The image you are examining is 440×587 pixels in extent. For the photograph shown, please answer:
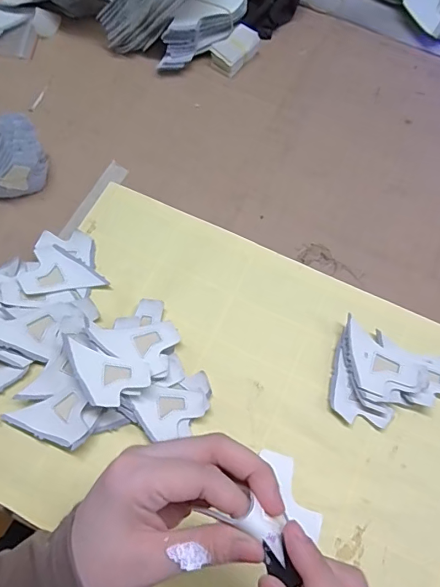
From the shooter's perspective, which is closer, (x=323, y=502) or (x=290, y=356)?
(x=323, y=502)

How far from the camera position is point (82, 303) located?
42.6 cm

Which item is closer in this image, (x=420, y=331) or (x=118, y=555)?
(x=118, y=555)

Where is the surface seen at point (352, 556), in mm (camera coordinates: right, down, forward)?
(107, 213, 360)

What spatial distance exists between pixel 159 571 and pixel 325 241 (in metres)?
0.345

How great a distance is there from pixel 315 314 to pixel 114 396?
20.4 cm

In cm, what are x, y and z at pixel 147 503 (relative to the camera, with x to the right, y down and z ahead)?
(-3.5, 10.1, 21.4)

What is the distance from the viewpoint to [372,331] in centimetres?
42.5

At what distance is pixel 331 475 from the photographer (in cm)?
38.0

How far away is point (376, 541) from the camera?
1.192 feet

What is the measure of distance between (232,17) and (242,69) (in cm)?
6.0

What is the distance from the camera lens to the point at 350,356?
0.410 m

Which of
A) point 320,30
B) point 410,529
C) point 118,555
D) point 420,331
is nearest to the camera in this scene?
point 118,555

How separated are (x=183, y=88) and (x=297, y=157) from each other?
16.4 cm

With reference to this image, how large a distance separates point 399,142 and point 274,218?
18.3cm

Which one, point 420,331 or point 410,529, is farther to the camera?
point 420,331

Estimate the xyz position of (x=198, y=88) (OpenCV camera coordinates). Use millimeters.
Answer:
(-26, -247, 536)

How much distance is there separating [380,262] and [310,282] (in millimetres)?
77

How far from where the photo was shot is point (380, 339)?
0.420 m

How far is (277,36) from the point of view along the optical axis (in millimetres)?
568

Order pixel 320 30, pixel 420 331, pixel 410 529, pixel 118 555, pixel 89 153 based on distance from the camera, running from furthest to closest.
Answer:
pixel 320 30
pixel 89 153
pixel 420 331
pixel 410 529
pixel 118 555

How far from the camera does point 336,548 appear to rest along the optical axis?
36.2cm

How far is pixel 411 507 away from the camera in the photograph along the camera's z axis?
372 mm
